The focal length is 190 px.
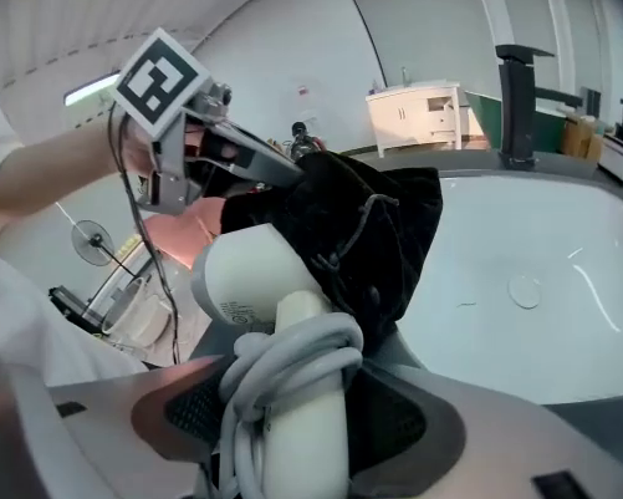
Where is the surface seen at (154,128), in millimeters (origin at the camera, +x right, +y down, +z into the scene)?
(-112, -93, 100)

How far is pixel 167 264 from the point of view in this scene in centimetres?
238.6

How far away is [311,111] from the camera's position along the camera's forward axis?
2.409m

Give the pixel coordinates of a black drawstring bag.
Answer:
[373, 235]

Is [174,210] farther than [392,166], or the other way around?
[392,166]

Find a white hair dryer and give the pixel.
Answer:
[256, 285]

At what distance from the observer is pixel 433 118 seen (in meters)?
1.679

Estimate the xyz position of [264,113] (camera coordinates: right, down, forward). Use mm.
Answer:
(-708, -2180, 2628)

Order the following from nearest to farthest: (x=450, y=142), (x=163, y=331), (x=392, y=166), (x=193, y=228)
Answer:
1. (x=392, y=166)
2. (x=193, y=228)
3. (x=163, y=331)
4. (x=450, y=142)

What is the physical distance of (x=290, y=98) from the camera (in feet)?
7.776

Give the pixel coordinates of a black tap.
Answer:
(515, 93)

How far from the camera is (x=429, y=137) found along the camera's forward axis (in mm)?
1843

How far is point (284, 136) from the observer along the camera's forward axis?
2.822 m

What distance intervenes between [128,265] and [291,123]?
3725 millimetres

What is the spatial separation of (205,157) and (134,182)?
14.668ft

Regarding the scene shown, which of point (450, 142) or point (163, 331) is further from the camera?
point (450, 142)

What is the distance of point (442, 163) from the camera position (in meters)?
0.279

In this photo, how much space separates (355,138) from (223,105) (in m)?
2.927

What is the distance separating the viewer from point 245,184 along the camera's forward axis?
20.4cm

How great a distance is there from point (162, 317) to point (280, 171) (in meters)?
1.904
